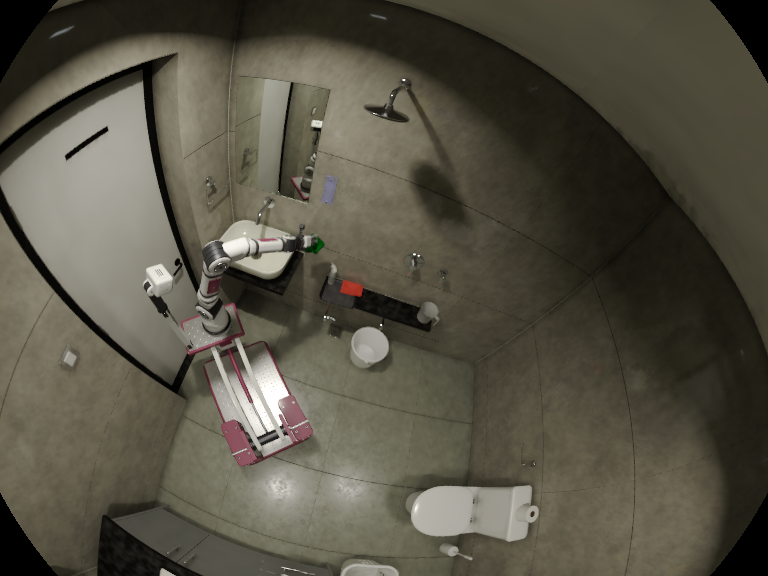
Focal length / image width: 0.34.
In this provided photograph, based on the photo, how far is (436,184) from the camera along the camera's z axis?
1.192m

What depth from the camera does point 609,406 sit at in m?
0.933

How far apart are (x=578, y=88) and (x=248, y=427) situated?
215.6 centimetres

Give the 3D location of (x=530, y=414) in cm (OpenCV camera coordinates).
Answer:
(103.9, 89.7, 151.0)

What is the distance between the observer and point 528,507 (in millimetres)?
977

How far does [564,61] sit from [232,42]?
1333 millimetres

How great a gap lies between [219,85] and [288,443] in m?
2.082

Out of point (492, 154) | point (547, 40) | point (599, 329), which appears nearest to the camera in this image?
point (547, 40)

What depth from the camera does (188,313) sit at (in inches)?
63.52

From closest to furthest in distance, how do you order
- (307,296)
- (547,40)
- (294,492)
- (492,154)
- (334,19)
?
1. (547,40)
2. (334,19)
3. (492,154)
4. (294,492)
5. (307,296)

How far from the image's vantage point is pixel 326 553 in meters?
1.161

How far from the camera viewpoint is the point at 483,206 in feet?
4.026

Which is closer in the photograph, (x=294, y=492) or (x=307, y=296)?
(x=294, y=492)

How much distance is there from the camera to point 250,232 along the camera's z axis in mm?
1598

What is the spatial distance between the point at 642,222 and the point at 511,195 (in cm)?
91.3

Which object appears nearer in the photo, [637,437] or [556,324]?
[637,437]

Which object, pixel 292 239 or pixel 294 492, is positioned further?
pixel 294 492

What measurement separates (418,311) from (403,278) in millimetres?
322

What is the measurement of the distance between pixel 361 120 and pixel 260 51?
0.617 metres

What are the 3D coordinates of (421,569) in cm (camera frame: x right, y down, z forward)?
(29.8, 223.8, 119.9)

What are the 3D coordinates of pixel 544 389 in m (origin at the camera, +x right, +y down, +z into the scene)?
(1.110, 0.702, 1.486)

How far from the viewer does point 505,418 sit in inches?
68.66

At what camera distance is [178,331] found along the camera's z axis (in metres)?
0.935
